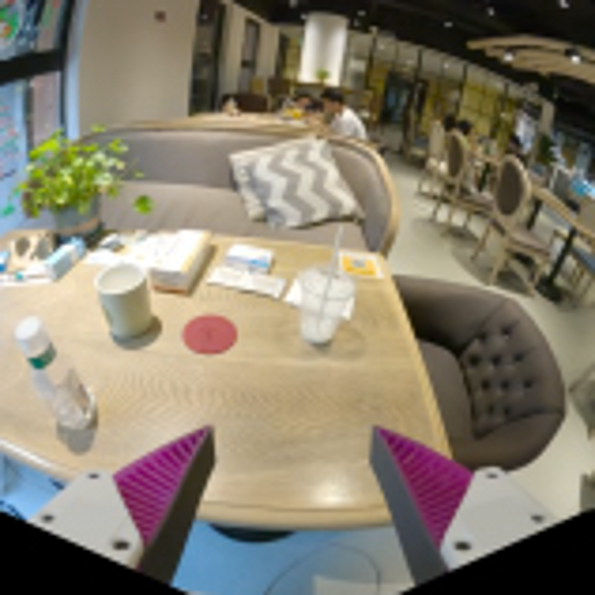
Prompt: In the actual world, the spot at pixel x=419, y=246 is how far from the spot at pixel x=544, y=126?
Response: Around 15.4 ft.

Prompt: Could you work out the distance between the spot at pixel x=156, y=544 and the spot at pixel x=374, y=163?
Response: Estimated: 5.0 ft.

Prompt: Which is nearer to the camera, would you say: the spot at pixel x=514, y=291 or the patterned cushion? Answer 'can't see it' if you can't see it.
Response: Looks like the patterned cushion.

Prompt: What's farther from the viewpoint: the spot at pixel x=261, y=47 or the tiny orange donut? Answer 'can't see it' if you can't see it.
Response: can't see it

